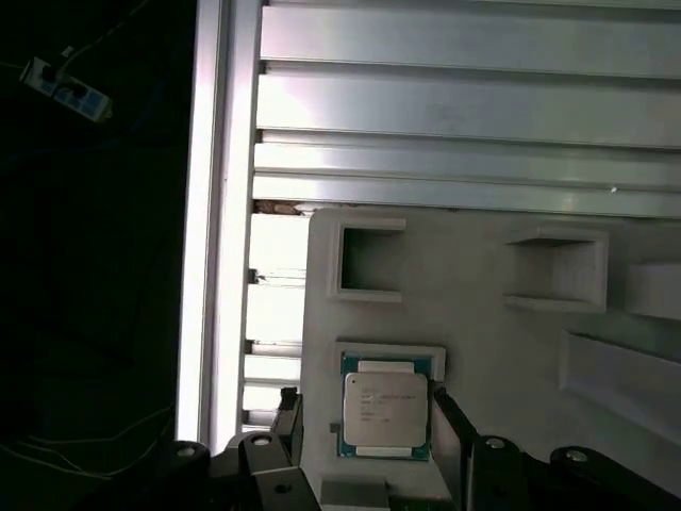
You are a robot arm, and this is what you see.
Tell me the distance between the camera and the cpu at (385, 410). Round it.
That's 22 cm.
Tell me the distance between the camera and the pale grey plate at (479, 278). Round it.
That's 23 cm.
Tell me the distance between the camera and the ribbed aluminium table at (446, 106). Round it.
That's 24 cm.
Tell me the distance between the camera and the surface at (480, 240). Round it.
That's 23 cm.
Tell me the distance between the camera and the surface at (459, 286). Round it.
That's 23 cm.
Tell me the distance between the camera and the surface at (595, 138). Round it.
That's 23 cm.
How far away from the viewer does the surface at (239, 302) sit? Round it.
Approximately 24 cm.
